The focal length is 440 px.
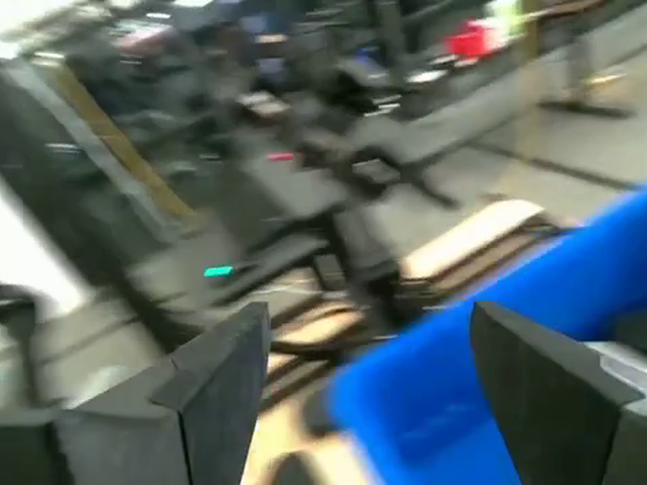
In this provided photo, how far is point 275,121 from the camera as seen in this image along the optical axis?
44.5 centimetres

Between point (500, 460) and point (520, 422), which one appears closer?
point (520, 422)

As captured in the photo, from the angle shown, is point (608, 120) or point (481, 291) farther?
point (608, 120)

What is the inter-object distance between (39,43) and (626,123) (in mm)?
3964

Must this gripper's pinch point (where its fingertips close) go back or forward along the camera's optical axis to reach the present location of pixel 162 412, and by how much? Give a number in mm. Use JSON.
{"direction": "back", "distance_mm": 52}

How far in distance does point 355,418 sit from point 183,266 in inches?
35.21

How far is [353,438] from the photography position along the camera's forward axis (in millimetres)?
426

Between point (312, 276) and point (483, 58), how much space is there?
2076 mm

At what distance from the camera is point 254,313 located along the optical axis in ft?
0.32

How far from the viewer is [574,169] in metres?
2.75

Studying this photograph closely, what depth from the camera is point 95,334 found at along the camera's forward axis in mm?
3087

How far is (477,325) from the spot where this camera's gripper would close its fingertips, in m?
0.02

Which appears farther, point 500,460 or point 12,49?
point 12,49

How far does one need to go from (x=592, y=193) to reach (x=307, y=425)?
97.72 inches

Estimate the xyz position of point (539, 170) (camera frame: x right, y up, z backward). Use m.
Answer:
(1.447, 0.482, -2.883)

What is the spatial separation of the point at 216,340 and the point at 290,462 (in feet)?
2.08

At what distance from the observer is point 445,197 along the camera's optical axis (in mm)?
3006

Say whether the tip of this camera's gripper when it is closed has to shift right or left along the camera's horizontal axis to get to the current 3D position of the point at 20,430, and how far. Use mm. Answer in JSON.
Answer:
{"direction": "left", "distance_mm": 37}

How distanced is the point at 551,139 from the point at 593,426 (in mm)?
3588

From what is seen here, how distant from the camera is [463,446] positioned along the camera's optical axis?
1.906 ft

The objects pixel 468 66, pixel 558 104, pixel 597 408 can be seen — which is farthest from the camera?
pixel 558 104

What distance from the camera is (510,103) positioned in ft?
12.40

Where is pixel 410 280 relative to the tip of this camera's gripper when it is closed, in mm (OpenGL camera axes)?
(167, -61, -795)

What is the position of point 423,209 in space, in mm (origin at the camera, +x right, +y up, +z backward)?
(686, 225, -2970)

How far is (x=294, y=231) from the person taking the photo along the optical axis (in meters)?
1.12

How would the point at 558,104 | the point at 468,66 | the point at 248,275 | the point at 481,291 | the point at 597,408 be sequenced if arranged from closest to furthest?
the point at 597,408
the point at 481,291
the point at 248,275
the point at 468,66
the point at 558,104

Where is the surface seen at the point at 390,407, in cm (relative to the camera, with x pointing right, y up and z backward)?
(8.1, -19.9, -52.4)
